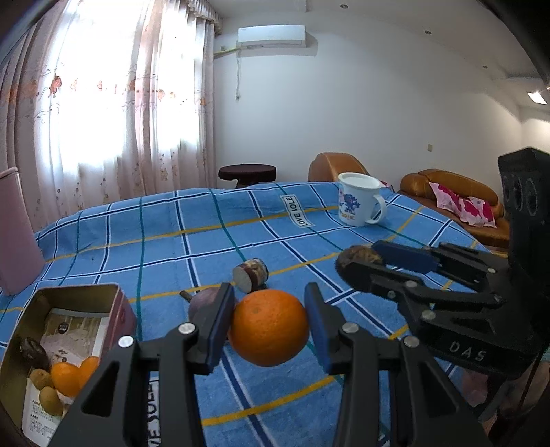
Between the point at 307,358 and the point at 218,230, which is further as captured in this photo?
the point at 218,230

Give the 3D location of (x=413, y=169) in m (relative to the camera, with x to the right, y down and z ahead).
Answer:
(1.934, -0.885, 2.219)

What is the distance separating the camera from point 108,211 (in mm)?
337

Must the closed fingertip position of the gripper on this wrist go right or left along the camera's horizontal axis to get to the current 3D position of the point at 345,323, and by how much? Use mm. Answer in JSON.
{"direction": "right", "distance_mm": 33}

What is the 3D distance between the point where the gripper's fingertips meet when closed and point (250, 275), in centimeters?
10.4

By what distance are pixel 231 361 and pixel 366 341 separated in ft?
0.444

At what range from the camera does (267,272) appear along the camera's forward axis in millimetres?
250

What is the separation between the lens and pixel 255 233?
1.244 ft

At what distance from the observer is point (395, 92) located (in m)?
1.840

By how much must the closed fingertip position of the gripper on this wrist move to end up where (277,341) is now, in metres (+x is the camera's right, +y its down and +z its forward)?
(0.005, 0.017, -0.037)

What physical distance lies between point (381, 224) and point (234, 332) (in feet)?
1.391

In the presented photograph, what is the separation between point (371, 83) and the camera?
1846 mm

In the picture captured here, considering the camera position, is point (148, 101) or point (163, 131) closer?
point (148, 101)

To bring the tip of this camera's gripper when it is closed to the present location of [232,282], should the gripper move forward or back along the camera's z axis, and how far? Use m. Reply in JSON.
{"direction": "forward", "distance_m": 0.128}

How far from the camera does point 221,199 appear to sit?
0.409 metres

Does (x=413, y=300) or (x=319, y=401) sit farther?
(x=319, y=401)

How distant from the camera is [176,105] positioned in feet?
4.990

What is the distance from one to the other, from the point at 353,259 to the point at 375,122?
106.13 inches

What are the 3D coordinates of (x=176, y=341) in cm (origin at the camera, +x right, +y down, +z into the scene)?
(-3.5, 4.0, 6.7)

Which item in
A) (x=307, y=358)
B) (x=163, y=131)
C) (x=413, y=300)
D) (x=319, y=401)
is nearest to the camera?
(x=413, y=300)

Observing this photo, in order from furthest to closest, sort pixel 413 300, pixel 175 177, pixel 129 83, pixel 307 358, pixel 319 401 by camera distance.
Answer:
pixel 175 177
pixel 129 83
pixel 307 358
pixel 319 401
pixel 413 300

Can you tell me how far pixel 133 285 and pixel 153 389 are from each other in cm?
15.9

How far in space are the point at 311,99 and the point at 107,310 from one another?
8.609ft

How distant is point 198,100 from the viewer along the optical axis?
1.807m

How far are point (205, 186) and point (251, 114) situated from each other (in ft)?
3.418

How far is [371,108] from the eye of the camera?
78.76 inches

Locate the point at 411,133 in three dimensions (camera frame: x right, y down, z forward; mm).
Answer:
(1864, -1325, 2031)
